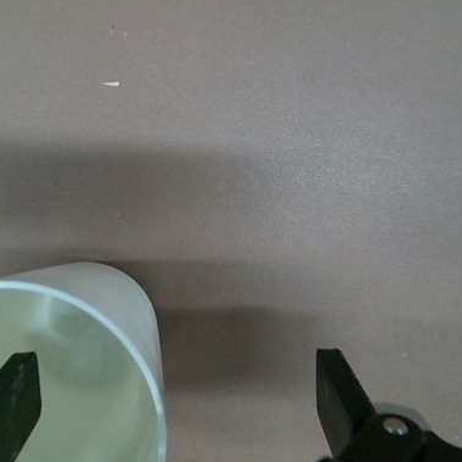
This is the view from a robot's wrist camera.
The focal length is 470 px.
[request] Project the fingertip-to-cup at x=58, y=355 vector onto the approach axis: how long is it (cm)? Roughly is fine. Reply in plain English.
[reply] 3 cm more.
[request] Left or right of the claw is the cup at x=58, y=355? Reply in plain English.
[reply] Going by the photo, left.
